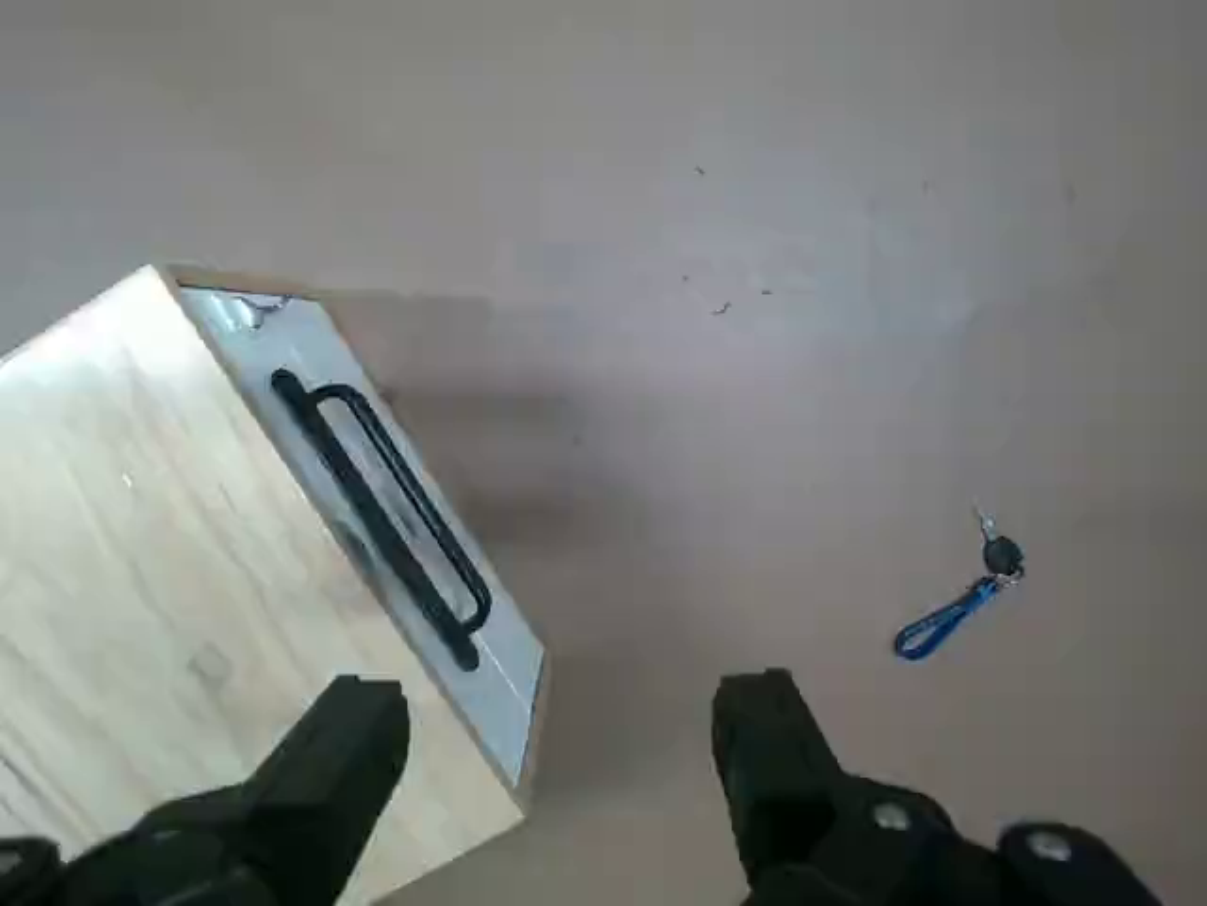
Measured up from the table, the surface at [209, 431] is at 21.3 centimeters.
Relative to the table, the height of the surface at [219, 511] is 21.4 centimeters.
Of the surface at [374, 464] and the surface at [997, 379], the surface at [997, 379] is lower.
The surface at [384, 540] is 16.9 centimeters above the table.
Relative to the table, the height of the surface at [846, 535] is 0.0 centimeters.
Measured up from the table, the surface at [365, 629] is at 21.5 centimeters.
